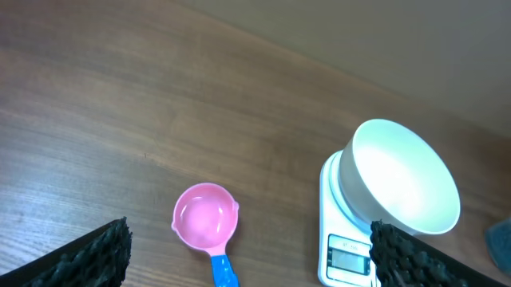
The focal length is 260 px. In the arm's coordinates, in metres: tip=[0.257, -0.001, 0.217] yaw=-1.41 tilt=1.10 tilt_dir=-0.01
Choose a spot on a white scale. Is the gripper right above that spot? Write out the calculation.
White scale: at (346, 268)
Where the gripper would land: below the image
Gap right in the image: about 0.192 m
Gap up in the image: about 0.033 m
Image right, in the arm's axes = (cos(yaw), sin(yaw)) = (cos(-1.41), sin(-1.41)) = (0.160, -0.987)
Image up, in the arm's axes = (-sin(yaw), cos(yaw)) = (0.987, 0.160)
Move = gap right * image right + gap up * image up = 0.192 * (0.160, -0.987) + 0.033 * (0.987, 0.160) = (0.063, -0.184) m
New position = tip + move = (0.257, -0.001) + (0.063, -0.184) = (0.320, -0.185) m
Length of the move = sqrt(0.063^2 + (-0.184)^2) = 0.194 m
Lined up (within 0.02 m)? 0.194 >= 0.02, so no
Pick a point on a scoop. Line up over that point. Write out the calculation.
Scoop: at (204, 222)
Where the gripper would land: below the image
Gap right in the image: about 0.006 m
Gap up in the image: about 0.074 m
Image right, in the arm's axes = (cos(yaw), sin(yaw)) = (cos(-1.41), sin(-1.41)) = (0.160, -0.987)
Image up, in the arm's axes = (-sin(yaw), cos(yaw)) = (0.987, 0.160)
Move = gap right * image right + gap up * image up = 0.006 * (0.160, -0.987) + 0.074 * (0.987, 0.160) = (0.074, 0.006) m
New position = tip + move = (0.257, -0.001) + (0.074, 0.006) = (0.331, 0.005) m
Length of the move = sqrt(0.074^2 + 0.006^2) = 0.074 m
Lined up before the move (within 0.02 m)? 0.074 >= 0.02, so no
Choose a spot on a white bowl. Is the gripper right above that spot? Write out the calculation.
White bowl: at (400, 190)
Where the gripper would land: below the image
Gap right in the image: about 0.296 m
Gap up in the image: about 0.144 m
Image right, in the arm's axes = (cos(yaw), sin(yaw)) = (cos(-1.41), sin(-1.41)) = (0.160, -0.987)
Image up, in the arm's axes = (-sin(yaw), cos(yaw)) = (0.987, 0.160)
Move = gap right * image right + gap up * image up = 0.296 * (0.160, -0.987) + 0.144 * (0.987, 0.160) = (0.189, -0.269) m
New position = tip + move = (0.257, -0.001) + (0.189, -0.269) = (0.446, -0.270) m
Length of the move = sqrt(0.189^2 + (-0.269)^2) = 0.329 m
Lined up (within 0.02 m)? 0.329 >= 0.02, so no
